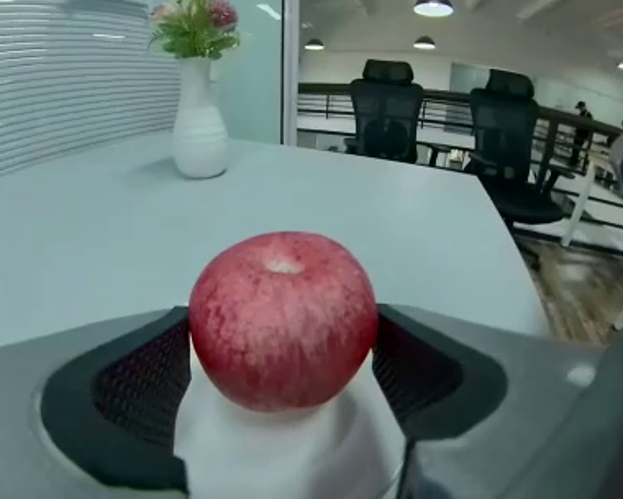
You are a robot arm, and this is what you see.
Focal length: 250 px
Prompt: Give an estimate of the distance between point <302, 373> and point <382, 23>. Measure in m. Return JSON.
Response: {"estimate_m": 5.178}

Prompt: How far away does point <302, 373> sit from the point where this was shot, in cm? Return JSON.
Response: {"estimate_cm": 6.9}

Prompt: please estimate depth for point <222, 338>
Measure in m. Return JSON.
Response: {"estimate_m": 0.067}

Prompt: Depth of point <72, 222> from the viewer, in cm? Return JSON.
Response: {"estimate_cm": 23.9}

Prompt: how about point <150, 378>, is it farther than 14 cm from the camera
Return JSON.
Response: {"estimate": false}

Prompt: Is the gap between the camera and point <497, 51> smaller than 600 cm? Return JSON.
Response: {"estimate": true}

